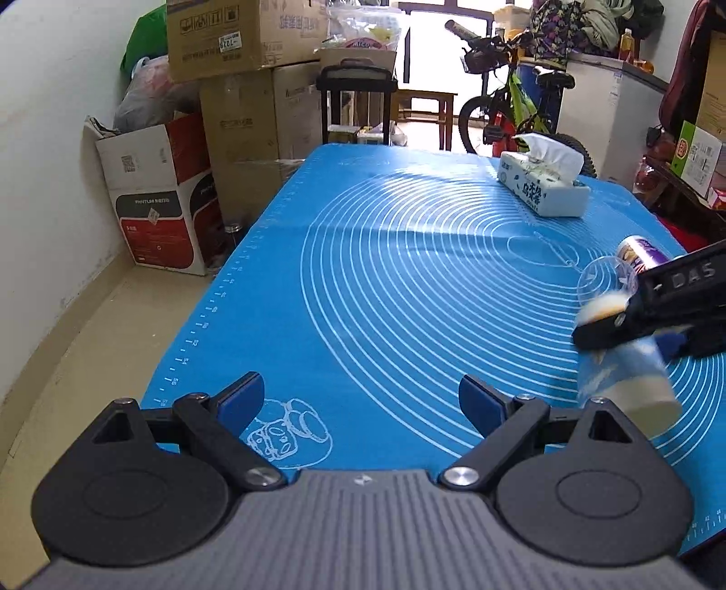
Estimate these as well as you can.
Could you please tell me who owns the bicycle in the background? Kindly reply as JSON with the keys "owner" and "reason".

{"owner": null, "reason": "The photo does not show who owns the bicycle, so I can't tell."}

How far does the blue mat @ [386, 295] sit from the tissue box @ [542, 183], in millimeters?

289

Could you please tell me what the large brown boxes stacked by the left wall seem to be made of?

Cardboard

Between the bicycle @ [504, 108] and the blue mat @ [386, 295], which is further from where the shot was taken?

bicycle

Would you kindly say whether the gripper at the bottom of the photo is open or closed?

The gripper is open, with a wide gap between its two fingers.

